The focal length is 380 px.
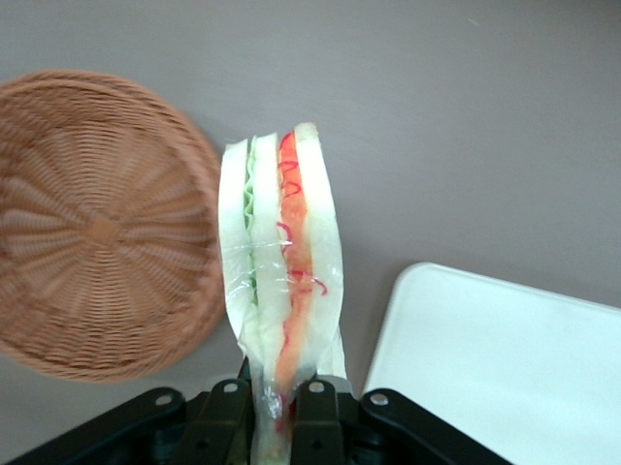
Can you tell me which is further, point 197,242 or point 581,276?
point 581,276

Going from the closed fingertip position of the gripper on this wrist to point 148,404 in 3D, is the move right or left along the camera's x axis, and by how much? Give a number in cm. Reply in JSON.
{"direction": "left", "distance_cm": 3.4}

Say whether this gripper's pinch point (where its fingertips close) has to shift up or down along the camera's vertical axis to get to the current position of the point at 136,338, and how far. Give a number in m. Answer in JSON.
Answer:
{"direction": "down", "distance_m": 0.054}

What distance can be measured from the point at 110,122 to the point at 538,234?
46.4cm

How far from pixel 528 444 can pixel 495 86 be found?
1.357ft

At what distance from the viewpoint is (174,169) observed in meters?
0.378

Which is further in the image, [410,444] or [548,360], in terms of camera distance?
[548,360]

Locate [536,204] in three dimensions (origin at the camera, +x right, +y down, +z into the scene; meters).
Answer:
(0.242, -0.036, 0.405)

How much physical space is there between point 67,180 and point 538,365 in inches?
21.76

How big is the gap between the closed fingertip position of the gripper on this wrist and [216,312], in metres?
0.209

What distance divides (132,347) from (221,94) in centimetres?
27.6

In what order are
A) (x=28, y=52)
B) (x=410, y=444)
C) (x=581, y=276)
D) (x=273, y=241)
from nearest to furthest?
(x=410, y=444) → (x=273, y=241) → (x=28, y=52) → (x=581, y=276)

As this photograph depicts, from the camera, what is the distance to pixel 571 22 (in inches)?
14.89

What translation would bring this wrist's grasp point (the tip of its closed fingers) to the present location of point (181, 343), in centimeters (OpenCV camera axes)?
(-11.5, 5.0, 20.0)

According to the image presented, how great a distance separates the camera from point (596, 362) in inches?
17.04

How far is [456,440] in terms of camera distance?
9.2 cm

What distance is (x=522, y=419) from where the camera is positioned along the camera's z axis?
442 millimetres

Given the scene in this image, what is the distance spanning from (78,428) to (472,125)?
1.340 ft

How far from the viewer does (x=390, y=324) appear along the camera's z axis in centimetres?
41.9

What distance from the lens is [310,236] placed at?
0.461ft

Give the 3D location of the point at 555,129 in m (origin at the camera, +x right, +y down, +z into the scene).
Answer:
(0.255, -0.114, 0.394)

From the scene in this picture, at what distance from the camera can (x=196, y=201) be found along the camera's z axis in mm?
383

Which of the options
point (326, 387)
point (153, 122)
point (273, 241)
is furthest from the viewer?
point (153, 122)

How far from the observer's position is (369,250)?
1.346ft

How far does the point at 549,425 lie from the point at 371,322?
252 mm

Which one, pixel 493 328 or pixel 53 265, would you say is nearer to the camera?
pixel 53 265

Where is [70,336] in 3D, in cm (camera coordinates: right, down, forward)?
(-25.5, 10.4, 39.3)
